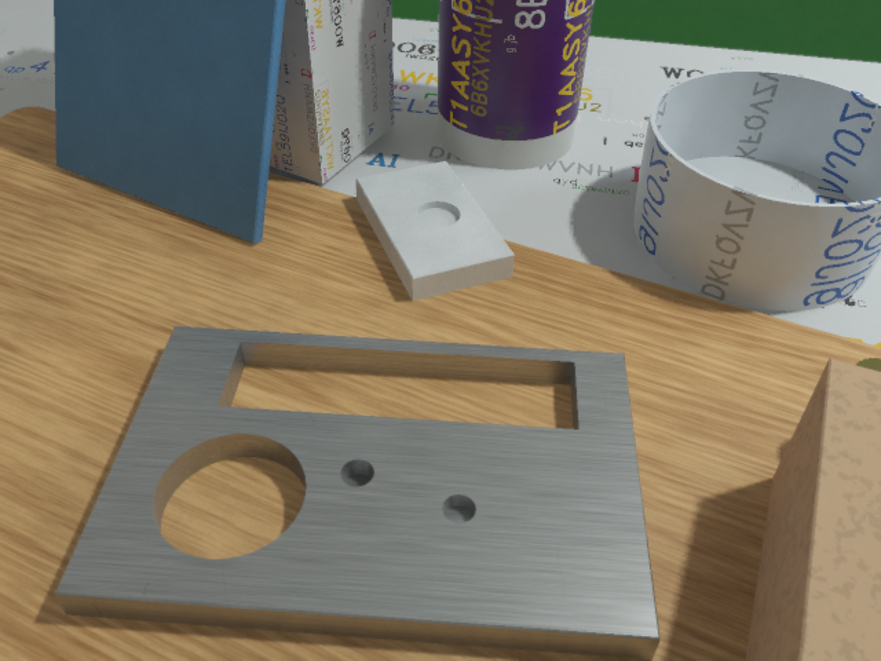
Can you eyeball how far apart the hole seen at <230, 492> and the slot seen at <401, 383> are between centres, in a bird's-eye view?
6.3 cm
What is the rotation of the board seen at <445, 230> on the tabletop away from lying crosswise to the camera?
69°
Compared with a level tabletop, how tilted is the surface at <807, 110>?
88°
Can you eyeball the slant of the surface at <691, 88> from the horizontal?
89°
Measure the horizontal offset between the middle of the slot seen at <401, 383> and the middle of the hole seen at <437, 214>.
9.3 cm
